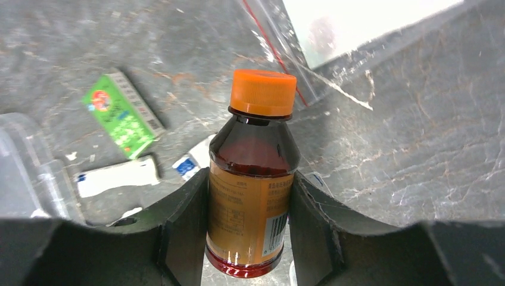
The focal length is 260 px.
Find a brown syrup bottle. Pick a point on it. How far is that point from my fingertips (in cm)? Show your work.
Where the fingertips would meet: at (248, 172), depth ≈ 15.0 cm
Brown syrup bottle: at (253, 197), depth ≈ 11.2 cm
Forward = object depth - fingertip depth = 11.2 - 15.0 = -3.8 cm
Right of the fingertips ≈ 0.3 cm
Down from the fingertips ≈ 0.7 cm
Total distance = sqrt(forward^2 + right^2 + down^2) = sqrt((-3.8)^2 + 0.3^2 + 0.7^2) = 3.9 cm
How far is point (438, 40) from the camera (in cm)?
14.7
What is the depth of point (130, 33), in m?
0.186
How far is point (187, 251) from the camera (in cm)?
8.9
